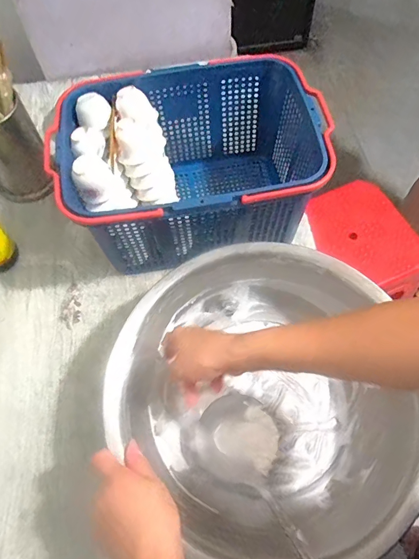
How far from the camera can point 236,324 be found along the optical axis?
598 millimetres

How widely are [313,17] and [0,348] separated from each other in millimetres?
2262

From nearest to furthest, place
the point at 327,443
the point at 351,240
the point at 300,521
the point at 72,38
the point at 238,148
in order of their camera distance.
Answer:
1. the point at 300,521
2. the point at 327,443
3. the point at 238,148
4. the point at 72,38
5. the point at 351,240

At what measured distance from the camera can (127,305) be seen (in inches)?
24.58

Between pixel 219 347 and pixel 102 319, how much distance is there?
275 millimetres

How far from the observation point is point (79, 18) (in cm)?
77.1

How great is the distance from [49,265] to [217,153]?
0.343 meters

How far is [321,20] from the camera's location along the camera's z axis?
2.087m

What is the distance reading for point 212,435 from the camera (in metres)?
0.509

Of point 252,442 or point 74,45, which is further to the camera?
point 74,45

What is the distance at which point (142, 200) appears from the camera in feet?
2.038

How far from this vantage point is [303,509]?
1.583 ft

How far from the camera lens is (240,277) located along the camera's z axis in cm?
55.5

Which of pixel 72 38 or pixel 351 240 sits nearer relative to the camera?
pixel 72 38

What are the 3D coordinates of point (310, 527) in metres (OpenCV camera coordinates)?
(0.117, 0.287, 0.469)

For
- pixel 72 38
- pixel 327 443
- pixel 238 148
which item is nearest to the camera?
pixel 327 443

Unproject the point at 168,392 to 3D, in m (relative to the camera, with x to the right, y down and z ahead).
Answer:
(-0.055, 0.151, 0.543)

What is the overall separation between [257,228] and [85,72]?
1.865 feet

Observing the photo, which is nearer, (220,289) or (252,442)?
(252,442)

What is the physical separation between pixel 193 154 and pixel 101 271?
256 millimetres

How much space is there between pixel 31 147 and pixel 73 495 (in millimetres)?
516

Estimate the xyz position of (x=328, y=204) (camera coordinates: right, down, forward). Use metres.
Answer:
(0.294, -0.184, 1.001)

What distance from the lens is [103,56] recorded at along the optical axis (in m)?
0.835
